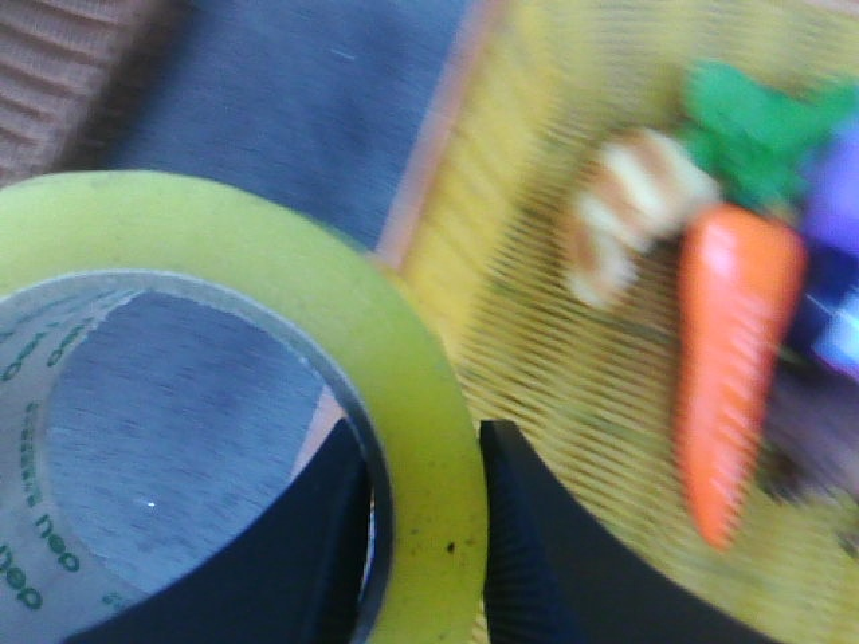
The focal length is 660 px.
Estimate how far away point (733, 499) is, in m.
0.287
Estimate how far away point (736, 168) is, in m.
0.305
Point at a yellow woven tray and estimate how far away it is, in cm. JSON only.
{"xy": [546, 74], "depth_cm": 34.4}
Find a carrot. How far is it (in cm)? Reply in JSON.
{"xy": [741, 258], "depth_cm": 28.6}
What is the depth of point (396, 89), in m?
0.397
